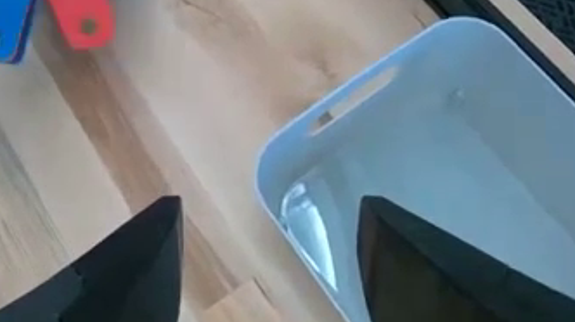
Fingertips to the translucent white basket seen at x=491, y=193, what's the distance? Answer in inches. ~9.8 in
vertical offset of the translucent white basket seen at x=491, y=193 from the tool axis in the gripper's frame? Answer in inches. down 3.5 in
